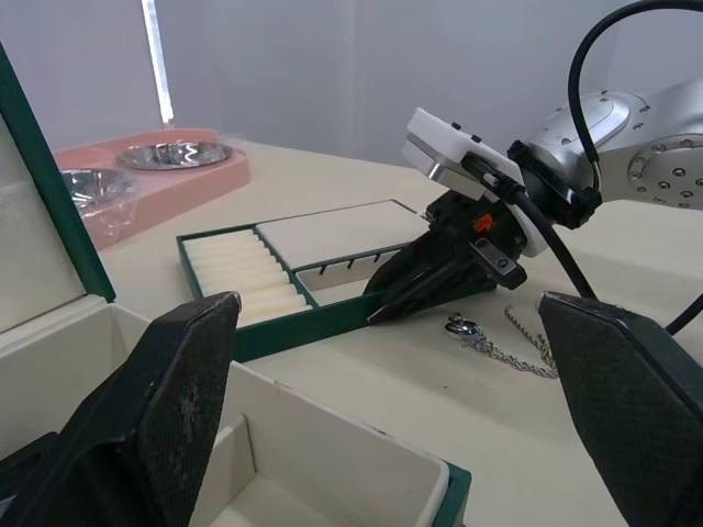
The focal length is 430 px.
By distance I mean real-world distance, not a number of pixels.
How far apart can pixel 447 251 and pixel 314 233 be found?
142 millimetres

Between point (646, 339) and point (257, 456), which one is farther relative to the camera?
point (257, 456)

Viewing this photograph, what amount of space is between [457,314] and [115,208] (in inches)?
12.82

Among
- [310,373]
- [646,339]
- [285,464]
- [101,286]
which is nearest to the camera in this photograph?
[646,339]

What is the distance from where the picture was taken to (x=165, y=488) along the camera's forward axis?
0.203ft

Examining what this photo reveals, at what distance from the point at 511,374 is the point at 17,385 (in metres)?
0.235

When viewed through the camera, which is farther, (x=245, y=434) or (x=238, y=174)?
(x=238, y=174)

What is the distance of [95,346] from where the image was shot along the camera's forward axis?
0.634 ft

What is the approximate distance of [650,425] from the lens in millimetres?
65

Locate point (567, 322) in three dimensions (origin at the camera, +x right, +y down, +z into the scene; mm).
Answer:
(44, 12, 88)

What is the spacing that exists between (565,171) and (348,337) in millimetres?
163

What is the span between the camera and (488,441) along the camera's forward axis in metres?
0.204

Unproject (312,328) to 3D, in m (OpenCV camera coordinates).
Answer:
(-0.023, 0.041, 0.267)

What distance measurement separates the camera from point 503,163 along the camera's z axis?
0.724 ft

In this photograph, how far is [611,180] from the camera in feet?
0.829

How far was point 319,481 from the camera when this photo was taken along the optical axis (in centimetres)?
15.6

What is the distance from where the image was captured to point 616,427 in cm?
7.3

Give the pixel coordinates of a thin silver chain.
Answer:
(514, 360)
